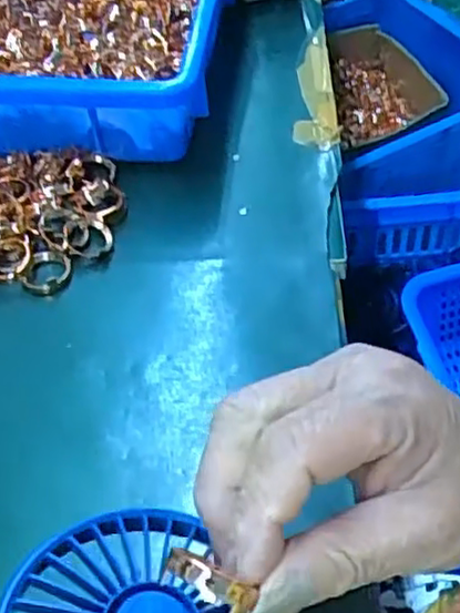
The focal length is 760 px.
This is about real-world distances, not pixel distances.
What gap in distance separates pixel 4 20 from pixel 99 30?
84mm

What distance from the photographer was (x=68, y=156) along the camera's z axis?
452mm

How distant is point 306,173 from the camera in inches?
18.07

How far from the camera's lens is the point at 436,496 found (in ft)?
0.73

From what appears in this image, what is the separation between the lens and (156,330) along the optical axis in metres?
0.38

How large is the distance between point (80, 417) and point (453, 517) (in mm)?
190

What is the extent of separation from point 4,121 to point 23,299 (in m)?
0.12

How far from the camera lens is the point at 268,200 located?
1.449ft

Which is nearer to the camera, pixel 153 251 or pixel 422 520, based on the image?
pixel 422 520

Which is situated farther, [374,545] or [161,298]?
[161,298]

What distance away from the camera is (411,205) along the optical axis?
91.3 cm

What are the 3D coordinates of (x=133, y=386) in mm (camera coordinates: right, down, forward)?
(-46, 38, 365)

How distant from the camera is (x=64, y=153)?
1.481 ft

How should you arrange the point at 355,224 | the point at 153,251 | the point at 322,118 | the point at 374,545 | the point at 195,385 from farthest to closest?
the point at 355,224 > the point at 322,118 > the point at 153,251 > the point at 195,385 > the point at 374,545

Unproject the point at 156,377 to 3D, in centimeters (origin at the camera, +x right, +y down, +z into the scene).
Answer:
(-3.5, 3.4, 36.6)

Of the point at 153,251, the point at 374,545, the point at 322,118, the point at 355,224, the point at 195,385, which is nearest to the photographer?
the point at 374,545

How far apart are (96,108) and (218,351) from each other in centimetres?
15.7

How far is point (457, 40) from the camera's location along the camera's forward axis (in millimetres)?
1240

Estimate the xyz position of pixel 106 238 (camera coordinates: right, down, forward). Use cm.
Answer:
(-6.8, -3.8, 42.2)

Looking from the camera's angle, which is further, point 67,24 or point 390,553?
point 67,24

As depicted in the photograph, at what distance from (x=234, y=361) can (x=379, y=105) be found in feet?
3.35

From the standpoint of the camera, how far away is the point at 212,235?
42.2 cm

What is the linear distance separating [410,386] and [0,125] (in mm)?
324
